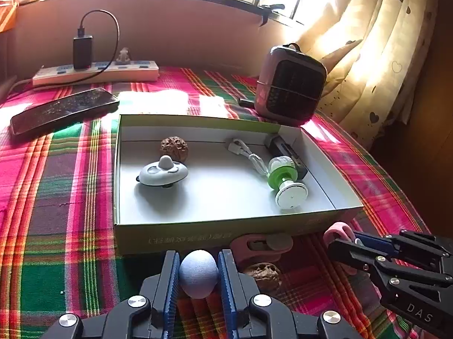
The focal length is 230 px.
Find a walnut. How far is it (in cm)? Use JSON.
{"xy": [174, 147], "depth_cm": 21.8}
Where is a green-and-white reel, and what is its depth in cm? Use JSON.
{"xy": [285, 184], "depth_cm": 21.1}
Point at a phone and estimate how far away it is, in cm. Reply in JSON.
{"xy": [64, 110], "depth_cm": 25.8}
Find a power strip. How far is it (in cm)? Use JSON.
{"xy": [132, 74], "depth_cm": 37.9}
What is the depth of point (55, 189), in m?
0.183
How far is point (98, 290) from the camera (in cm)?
13.6
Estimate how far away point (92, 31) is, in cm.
40.5
